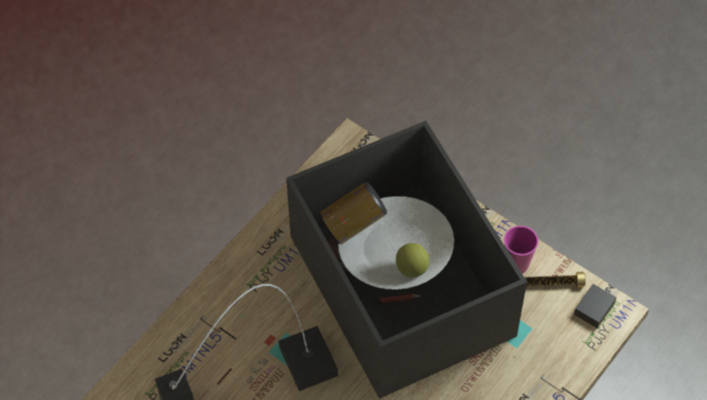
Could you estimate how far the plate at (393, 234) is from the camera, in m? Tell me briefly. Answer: 3.05 meters.
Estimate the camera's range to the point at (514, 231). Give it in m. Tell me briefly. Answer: Its depth is about 3.11 meters.
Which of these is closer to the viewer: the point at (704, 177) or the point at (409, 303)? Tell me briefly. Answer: Looks like the point at (409, 303).
